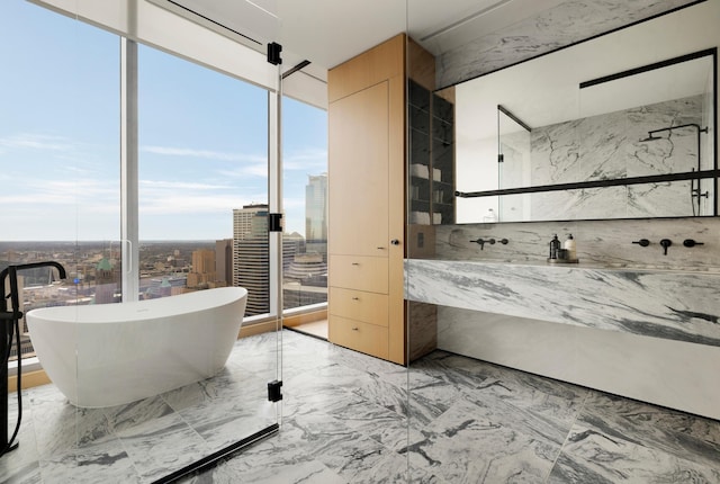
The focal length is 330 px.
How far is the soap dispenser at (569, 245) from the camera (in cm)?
196.4
